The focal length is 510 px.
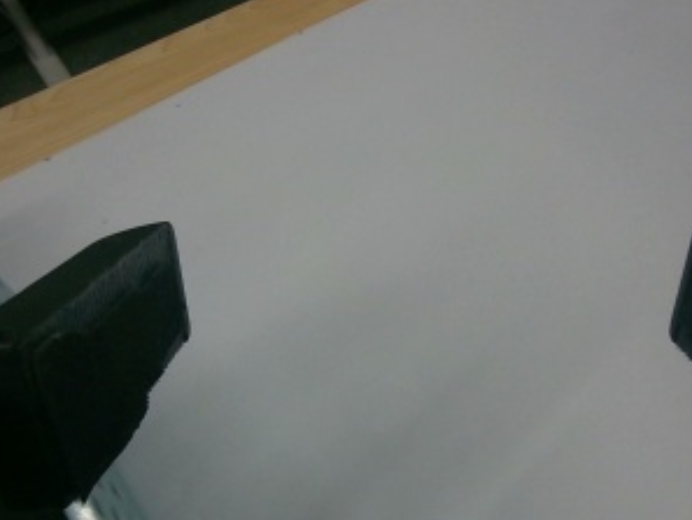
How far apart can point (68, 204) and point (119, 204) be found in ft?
0.098

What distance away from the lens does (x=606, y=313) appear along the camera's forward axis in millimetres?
248

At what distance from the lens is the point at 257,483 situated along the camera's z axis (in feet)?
0.694

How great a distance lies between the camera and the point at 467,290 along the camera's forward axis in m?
0.261

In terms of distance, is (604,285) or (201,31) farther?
(201,31)

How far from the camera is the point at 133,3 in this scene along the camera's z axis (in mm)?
1616

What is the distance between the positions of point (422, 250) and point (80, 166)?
0.723 feet

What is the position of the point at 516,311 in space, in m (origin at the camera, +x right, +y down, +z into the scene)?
(0.087, 0.026, 0.252)

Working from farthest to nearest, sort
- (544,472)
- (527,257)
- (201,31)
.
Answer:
(201,31)
(527,257)
(544,472)

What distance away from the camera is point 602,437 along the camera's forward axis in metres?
0.212

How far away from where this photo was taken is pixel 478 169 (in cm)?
31.4

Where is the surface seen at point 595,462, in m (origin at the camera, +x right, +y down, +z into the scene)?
(0.107, 0.087, 0.206)

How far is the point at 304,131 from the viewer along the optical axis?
13.45 inches

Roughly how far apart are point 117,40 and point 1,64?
32.4cm

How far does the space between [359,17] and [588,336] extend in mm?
325

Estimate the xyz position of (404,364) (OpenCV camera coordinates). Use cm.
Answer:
(2.8, 5.0, 23.9)

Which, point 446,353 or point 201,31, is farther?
point 201,31

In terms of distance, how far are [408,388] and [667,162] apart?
0.233m

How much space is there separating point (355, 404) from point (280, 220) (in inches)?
4.65

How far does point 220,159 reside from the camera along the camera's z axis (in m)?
0.329

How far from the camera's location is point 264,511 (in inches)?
8.07

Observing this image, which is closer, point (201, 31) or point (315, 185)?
point (315, 185)

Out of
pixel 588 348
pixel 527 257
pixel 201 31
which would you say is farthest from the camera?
pixel 201 31
